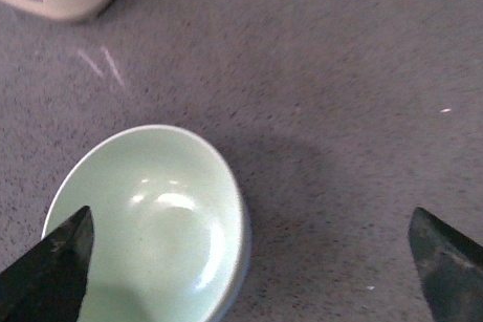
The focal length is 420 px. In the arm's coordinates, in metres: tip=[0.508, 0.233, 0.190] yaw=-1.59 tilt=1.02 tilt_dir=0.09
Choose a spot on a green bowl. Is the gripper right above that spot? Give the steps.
Green bowl: at (158, 188)
Where the gripper would land: (266, 296)
Offset right in the image ≈ -0.072 m
Offset up in the image ≈ 0.071 m
Image right, in the arm's axes = (cos(yaw), sin(yaw)) = (cos(-1.59), sin(-1.59)) = (-0.019, -1.000)
Image up, in the arm's axes = (-sin(yaw), cos(yaw)) = (1.000, -0.019)
Move = offset right × image right + offset up × image up = -0.072 × (-0.019, -1.000) + 0.071 × (1.000, -0.019) = (0.072, 0.071) m
Goal = tip + move = (0.508, 0.233) + (0.072, 0.071) = (0.580, 0.304) m
Length of the move = √(0.072² + 0.071²) = 0.101 m
Lined up (within 0.02 m)? 0.101 ≥ 0.02, so no
